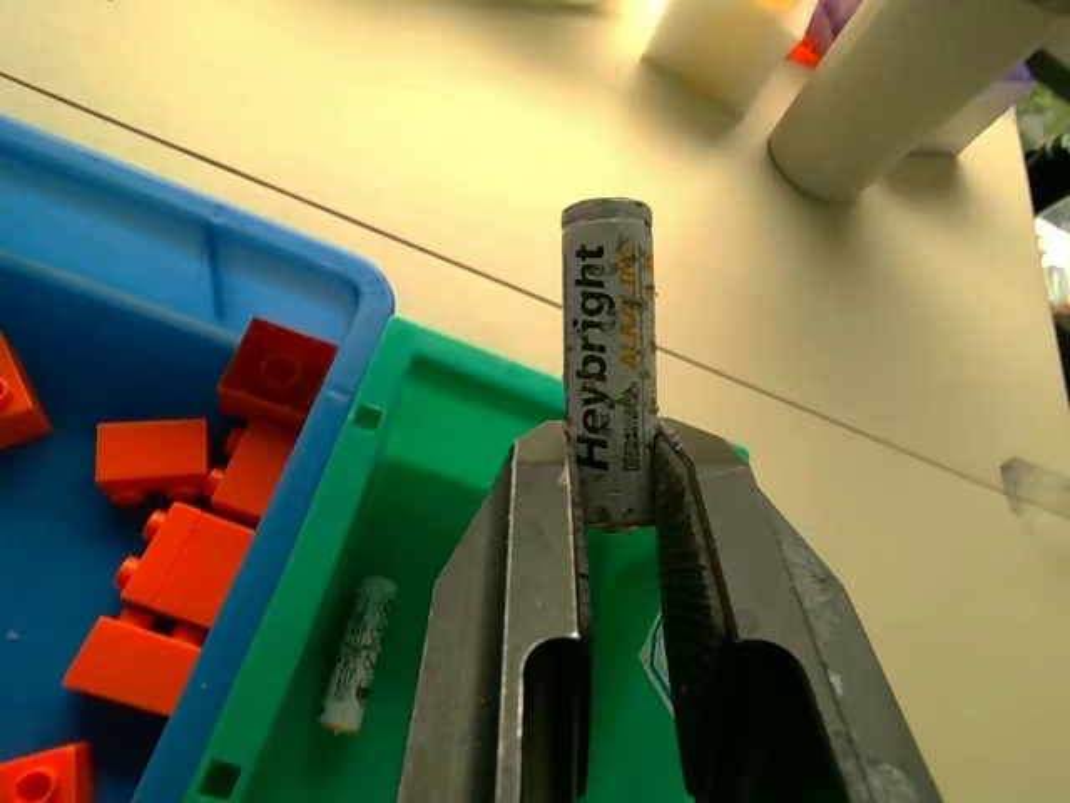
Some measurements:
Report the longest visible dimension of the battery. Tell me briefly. I'd put the battery at 4.6 centimeters.
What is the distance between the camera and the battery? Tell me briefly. It's about 9.3 centimeters away.
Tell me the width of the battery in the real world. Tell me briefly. Probably around 1.3 centimeters.
